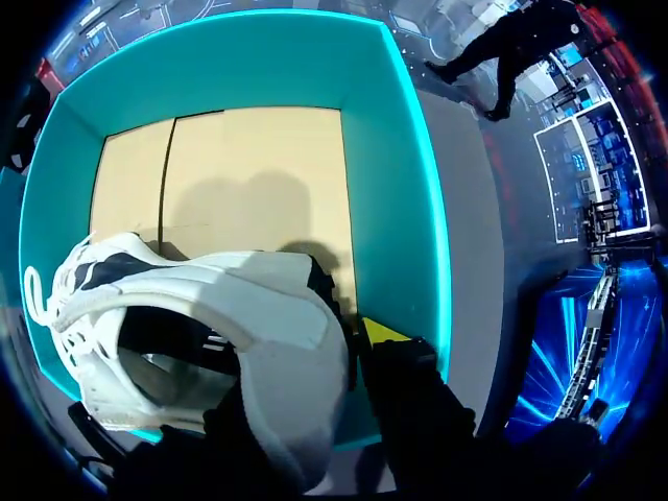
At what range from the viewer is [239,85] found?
6.73 inches

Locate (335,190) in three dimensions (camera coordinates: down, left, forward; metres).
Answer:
(-0.054, 0.004, 0.233)

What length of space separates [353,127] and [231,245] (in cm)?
17.1

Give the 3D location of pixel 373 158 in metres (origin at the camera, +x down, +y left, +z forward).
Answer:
(-0.066, -0.027, 0.167)

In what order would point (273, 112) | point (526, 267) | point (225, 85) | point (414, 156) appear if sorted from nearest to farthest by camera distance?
point (414, 156), point (225, 85), point (273, 112), point (526, 267)

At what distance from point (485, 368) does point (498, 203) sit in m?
0.30

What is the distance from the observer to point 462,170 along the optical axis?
29.5 cm

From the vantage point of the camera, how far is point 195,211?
19.5 cm

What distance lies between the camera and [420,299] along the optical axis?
117 millimetres

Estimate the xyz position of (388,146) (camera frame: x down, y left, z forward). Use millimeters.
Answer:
(-65, -34, 141)

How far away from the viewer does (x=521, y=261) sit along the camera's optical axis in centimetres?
32.6

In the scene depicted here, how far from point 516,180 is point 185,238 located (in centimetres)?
57.1

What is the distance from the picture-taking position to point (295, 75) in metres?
0.17

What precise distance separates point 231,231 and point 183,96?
16.8 centimetres

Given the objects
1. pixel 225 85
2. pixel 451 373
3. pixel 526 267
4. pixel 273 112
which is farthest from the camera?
pixel 526 267

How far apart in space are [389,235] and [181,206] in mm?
210

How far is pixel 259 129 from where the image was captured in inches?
8.53

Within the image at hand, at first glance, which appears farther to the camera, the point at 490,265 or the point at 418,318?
the point at 490,265

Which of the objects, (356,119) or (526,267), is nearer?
(356,119)

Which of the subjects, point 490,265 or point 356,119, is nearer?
point 356,119

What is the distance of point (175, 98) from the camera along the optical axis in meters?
0.16

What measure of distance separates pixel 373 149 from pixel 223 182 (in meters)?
0.15

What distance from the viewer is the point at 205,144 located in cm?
20.0
